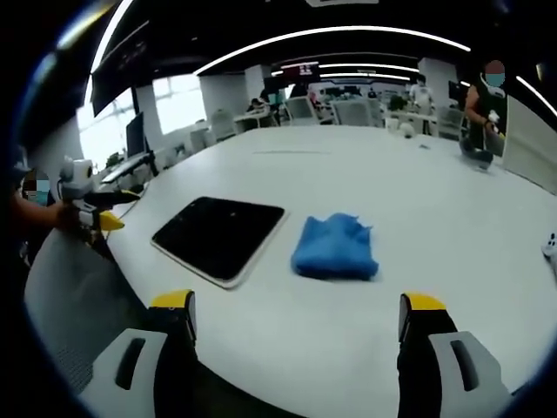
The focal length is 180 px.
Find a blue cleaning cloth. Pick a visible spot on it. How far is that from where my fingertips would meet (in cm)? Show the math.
Where the fingertips would meet: at (304, 288), depth ≈ 12.8 cm
Blue cleaning cloth: at (333, 250), depth ≈ 19.1 cm
Forward = object depth - fingertip depth = 19.1 - 12.8 = 6.3 cm
Right of the fingertips ≈ 3.6 cm
Down from the fingertips ≈ -1.6 cm
Distance = √(forward² + right² + down²) = √(6.3² + 3.6² + (-1.6)²) = 7.4 cm
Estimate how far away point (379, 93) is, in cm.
424.3
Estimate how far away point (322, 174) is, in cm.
41.0
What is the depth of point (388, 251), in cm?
20.5
